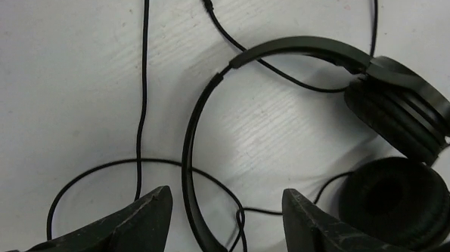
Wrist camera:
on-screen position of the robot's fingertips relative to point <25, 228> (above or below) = above
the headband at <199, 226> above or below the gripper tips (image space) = below
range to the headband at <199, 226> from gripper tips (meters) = 0.063
